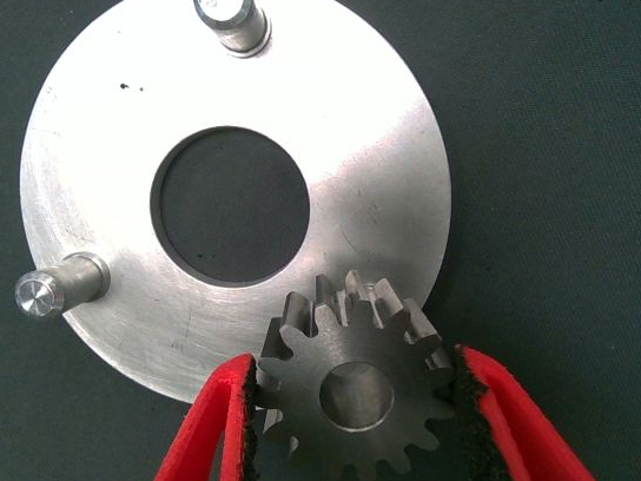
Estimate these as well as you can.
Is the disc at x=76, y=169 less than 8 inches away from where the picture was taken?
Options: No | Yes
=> Yes
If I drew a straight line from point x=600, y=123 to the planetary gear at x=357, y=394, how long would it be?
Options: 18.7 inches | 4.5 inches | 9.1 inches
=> 4.5 inches
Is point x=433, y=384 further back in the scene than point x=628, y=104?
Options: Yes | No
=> No
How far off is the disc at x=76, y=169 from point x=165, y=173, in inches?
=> 1.1 inches
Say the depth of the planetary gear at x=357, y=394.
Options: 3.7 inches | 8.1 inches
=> 3.7 inches
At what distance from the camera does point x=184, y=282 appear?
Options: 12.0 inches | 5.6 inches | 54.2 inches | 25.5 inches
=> 5.6 inches
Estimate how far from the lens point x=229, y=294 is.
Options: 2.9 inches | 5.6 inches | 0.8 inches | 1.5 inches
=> 5.6 inches
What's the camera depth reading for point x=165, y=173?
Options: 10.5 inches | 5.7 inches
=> 5.7 inches
